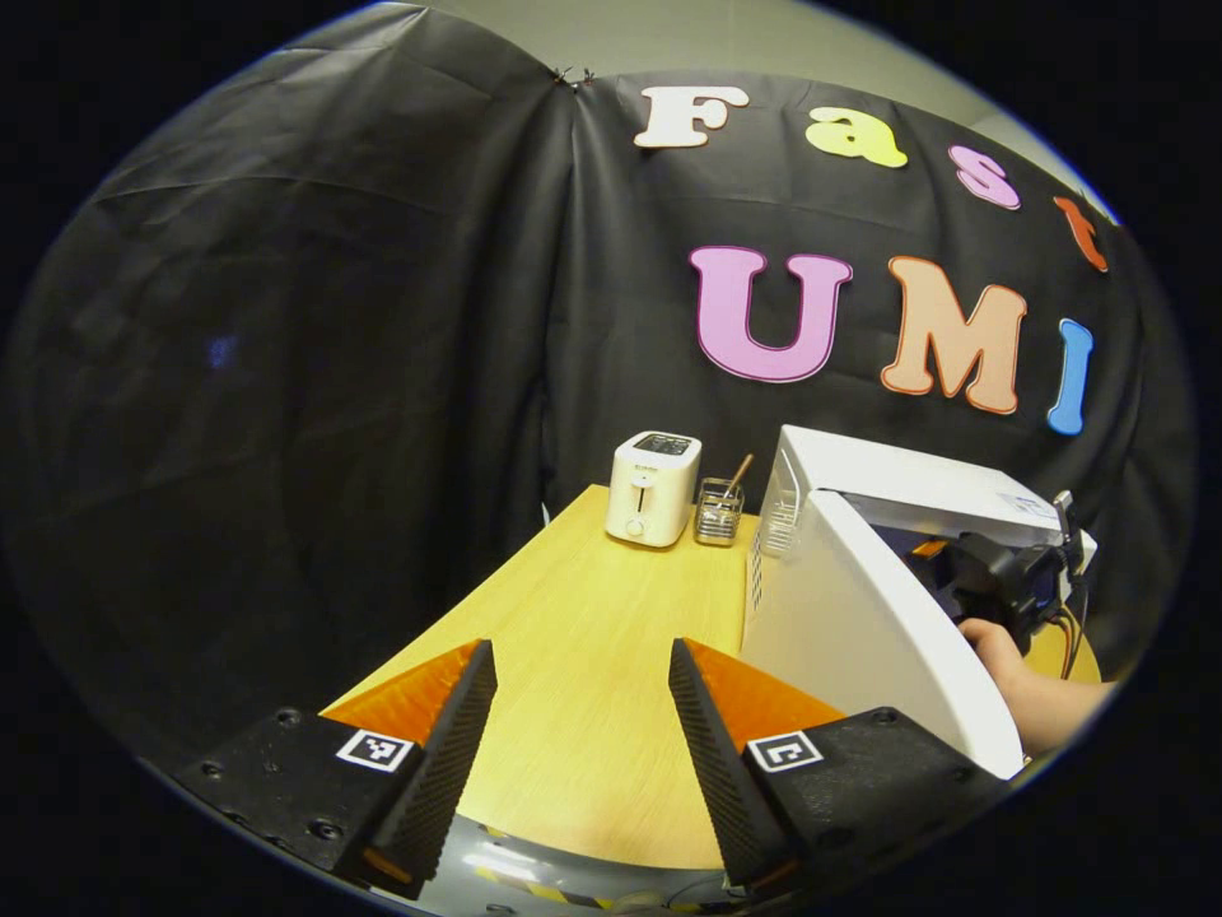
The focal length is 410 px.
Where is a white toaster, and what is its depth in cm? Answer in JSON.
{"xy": [658, 456], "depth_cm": 58.8}
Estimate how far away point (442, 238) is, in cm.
51.1
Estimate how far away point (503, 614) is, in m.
0.426
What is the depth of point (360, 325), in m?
0.447
